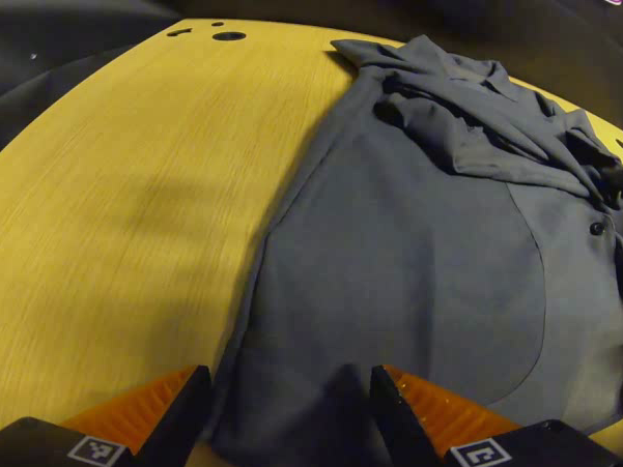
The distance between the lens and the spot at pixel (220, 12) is 0.476 m.
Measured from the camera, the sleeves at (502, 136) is 0.278 m away.
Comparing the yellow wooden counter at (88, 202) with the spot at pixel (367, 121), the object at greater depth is the spot at pixel (367, 121).
